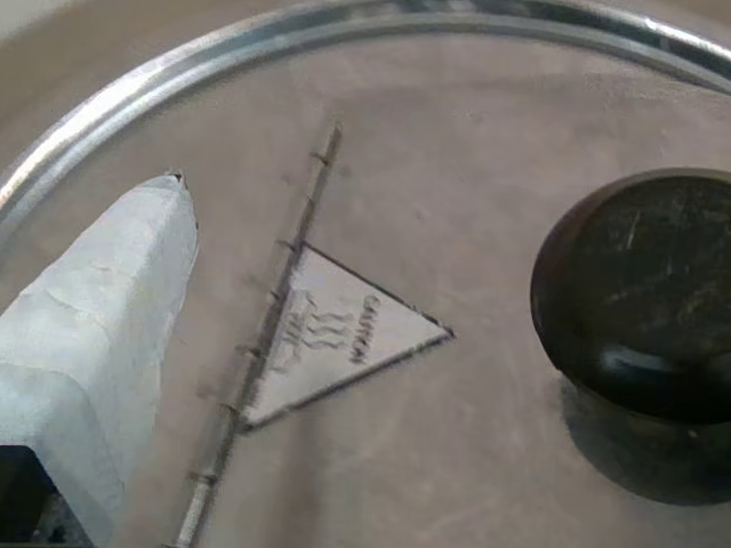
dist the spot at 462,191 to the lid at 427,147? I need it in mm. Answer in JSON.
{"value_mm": 16}
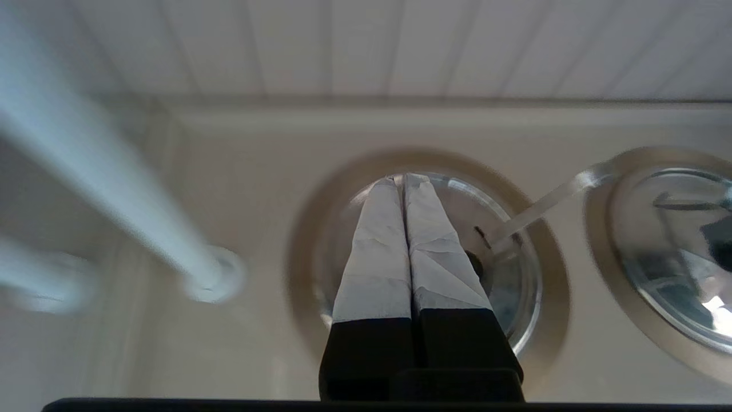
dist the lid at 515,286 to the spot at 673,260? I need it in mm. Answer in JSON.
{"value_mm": 196}
